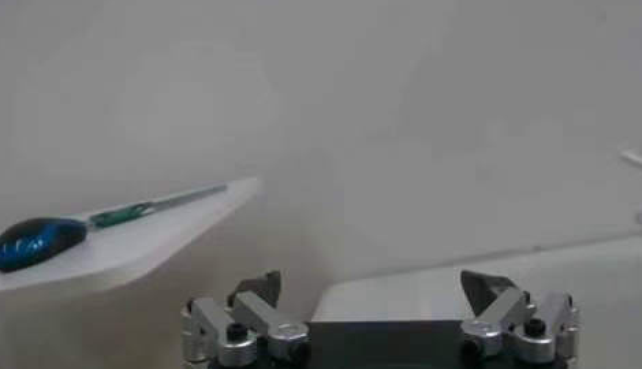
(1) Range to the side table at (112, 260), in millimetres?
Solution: 360 mm
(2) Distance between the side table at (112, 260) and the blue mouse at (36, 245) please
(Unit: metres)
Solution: 0.105 m
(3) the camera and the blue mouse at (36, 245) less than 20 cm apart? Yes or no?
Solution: no
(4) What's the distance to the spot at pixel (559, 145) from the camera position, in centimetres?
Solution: 62.9 cm
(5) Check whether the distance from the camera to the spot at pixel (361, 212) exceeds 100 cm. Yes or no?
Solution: no
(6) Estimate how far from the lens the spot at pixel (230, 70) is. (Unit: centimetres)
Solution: 67.0 cm
